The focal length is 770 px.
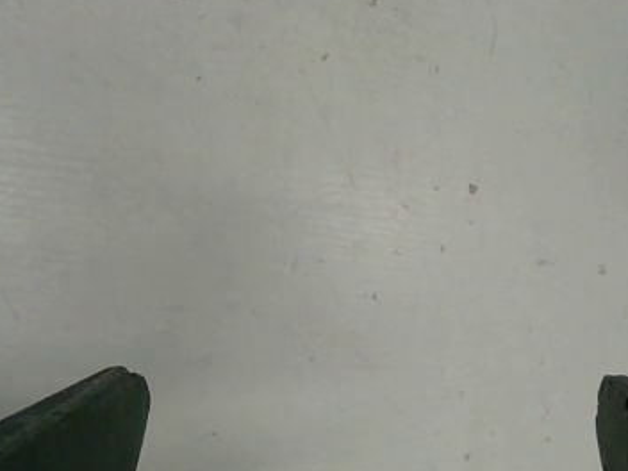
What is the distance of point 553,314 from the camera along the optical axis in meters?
0.352

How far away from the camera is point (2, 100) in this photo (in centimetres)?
23.7

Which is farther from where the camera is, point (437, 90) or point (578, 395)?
point (578, 395)

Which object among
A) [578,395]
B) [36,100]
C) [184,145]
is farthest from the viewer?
[578,395]

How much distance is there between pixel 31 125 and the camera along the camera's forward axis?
24.0cm

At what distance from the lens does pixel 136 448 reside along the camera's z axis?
150mm

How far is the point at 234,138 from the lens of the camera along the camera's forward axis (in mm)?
274

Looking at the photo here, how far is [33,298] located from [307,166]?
106 millimetres

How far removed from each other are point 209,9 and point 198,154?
0.162ft

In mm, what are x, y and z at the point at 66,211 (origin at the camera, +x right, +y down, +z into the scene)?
(-74, -7, 243)

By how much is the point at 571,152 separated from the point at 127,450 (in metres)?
0.284

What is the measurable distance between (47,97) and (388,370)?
0.154m

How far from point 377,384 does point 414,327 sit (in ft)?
0.094

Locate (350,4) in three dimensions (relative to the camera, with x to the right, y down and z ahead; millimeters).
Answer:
(15, -88, 303)

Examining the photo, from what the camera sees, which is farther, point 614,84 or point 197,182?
point 614,84

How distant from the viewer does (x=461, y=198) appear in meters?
0.326

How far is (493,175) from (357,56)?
0.270 feet

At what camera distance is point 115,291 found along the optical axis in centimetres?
24.9

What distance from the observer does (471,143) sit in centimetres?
33.1

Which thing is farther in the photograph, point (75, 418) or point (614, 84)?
point (614, 84)

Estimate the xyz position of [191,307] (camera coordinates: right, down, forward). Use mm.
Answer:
(-40, 24, 261)

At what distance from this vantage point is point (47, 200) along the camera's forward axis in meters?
0.241

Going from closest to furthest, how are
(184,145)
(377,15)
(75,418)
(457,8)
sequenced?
(75,418), (184,145), (377,15), (457,8)
